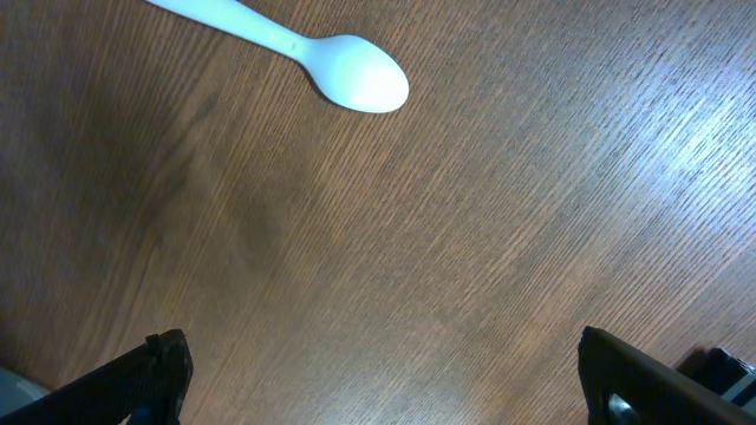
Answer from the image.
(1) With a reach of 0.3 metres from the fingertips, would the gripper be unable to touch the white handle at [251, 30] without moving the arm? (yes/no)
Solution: no
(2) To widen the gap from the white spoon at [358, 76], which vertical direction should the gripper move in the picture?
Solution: down
